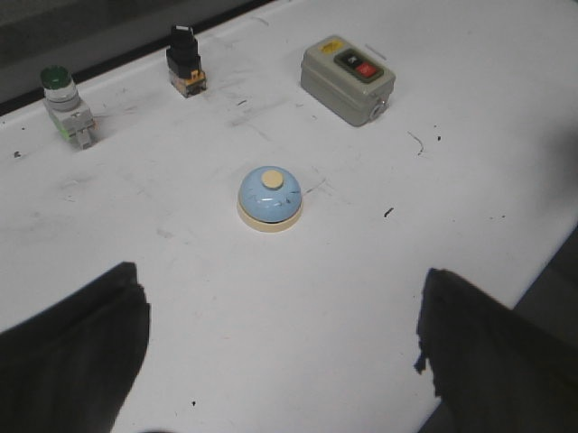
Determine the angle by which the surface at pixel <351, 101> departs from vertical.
Around 0°.

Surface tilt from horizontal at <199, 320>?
Around 0°.

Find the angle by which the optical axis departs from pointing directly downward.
Around 34°.

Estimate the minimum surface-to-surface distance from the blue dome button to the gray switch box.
Around 129 mm.

